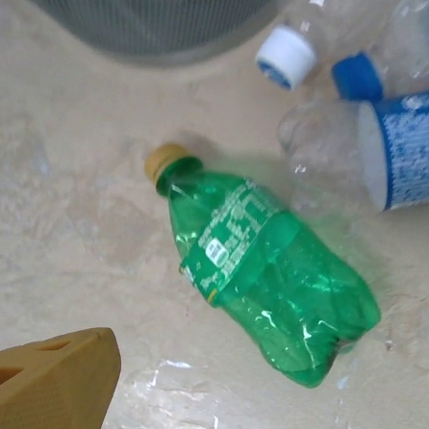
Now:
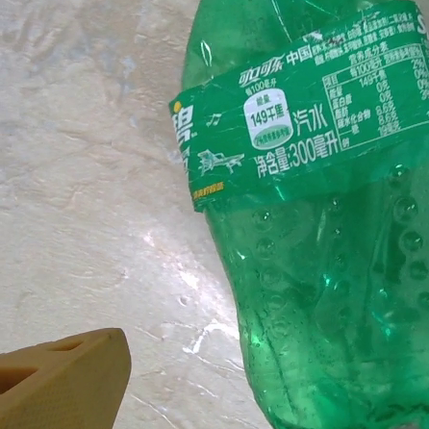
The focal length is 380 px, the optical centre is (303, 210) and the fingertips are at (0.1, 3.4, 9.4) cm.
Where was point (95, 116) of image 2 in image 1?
[79, 261]
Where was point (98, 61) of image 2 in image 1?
[79, 231]
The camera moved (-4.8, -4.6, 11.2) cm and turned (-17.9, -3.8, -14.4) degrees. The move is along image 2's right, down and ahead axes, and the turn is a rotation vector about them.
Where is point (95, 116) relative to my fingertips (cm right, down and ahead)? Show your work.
In image 1: (79, 261)
Lens distortion: small
Without the rotation = (79, 261) rotated by (17.9, 3.8, 14.4) degrees = (115, 88)
Disparity in y = 88 - 116 = -28 px
Pixels from centre = 88 - 210 = -122 px
Depth = (focal length · move down - pixels from centre · move ahead) / disparity = (380 · (-4.6) - (-122) · 11.2) / (-28) = (-1748 - (-1366.4)) / (-28) = -381.6 / (-28) = 13.6 cm
Right of the camera = (x - centre x) · depth / focal length = (95 - 303) · 13.6 / 380 = -7.4 cm
Down from the camera = (y - centre y) · depth / focal length = (116 - 210) · 13.6 / 380 = -3.4 cm
Offset = (right, down, depth) - fingertips = (-7.4, -3.4, 13.6) - (0.1, 3.4, 9.4) = (-7.5, -6.8, 4.2) cm
If I closed now, would that point be between the fingertips? no
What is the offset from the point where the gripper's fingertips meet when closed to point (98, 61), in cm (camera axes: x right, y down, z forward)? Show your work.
In image 1: (79, 231)
Lens distortion: small, but the point shifts too little to triangulate reliably
Depth by eye ≈ 13.9 cm
Right of the camera = (x - centre x) · depth / focal length = (98 - 303) · 13.9 / 380 = -7.5 cm
Down from the camera = (y - centre y) · depth / focal length = (61 - 210) · 13.9 / 380 = -5.5 cm
Offset = (right, down, depth) - fingertips = (-7.5, -5.5, 13.9) - (0.1, 3.4, 9.4) = (-7.6, -8.9, 4.5) cm
If I closed now, would that point be between the fingertips? no
